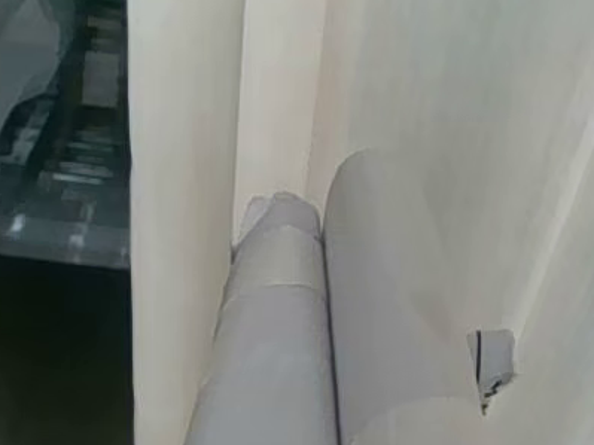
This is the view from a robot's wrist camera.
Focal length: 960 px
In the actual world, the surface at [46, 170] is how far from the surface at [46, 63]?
Around 3.9 inches.
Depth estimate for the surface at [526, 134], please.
Around 23.0 inches.
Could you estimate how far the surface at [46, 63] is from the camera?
Around 27.9 inches.
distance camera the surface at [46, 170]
Around 30.3 inches.
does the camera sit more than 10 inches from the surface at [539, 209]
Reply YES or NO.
YES.
